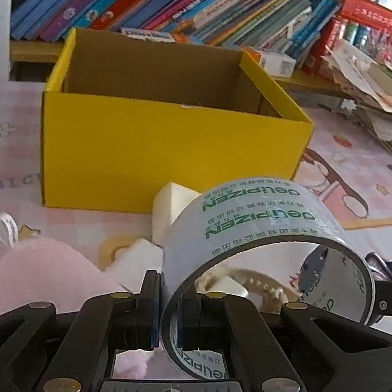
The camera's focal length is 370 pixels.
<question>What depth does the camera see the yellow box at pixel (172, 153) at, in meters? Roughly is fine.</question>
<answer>~0.32 m</answer>
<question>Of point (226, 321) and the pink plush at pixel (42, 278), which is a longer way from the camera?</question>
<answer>The pink plush at pixel (42, 278)</answer>
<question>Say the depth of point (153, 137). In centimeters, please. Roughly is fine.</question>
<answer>~30 cm</answer>
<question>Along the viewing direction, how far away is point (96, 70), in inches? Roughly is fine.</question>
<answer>~18 in</answer>
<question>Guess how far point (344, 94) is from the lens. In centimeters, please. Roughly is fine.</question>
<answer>~74 cm</answer>
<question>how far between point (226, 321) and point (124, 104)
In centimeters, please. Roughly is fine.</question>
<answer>~22 cm</answer>
